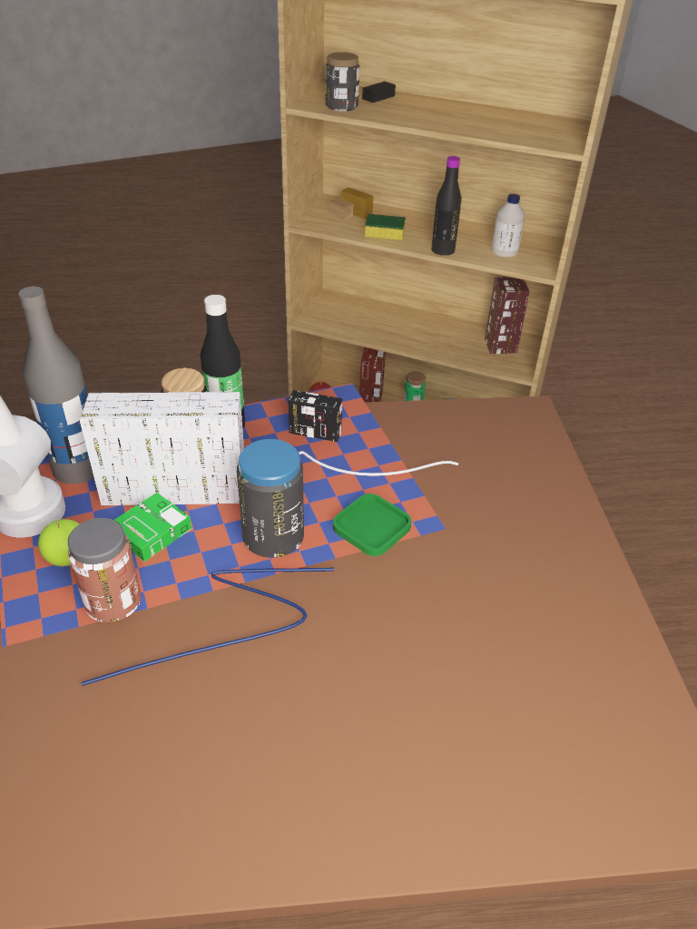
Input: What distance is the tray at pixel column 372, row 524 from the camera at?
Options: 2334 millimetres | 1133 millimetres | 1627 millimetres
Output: 1133 millimetres
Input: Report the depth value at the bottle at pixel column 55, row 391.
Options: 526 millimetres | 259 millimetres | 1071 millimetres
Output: 1071 millimetres
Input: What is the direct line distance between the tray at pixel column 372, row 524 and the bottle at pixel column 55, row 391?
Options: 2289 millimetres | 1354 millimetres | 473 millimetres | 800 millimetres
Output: 473 millimetres
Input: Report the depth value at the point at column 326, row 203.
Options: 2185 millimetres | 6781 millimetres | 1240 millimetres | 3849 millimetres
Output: 2185 millimetres
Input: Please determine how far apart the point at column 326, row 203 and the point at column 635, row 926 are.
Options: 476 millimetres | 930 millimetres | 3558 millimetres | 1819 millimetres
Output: 1819 millimetres
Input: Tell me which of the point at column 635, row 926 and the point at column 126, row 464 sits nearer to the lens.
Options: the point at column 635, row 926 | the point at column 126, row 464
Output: the point at column 126, row 464
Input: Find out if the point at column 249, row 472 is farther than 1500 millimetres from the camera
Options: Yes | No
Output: No
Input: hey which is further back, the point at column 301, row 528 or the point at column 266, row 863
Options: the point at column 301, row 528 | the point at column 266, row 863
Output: the point at column 301, row 528
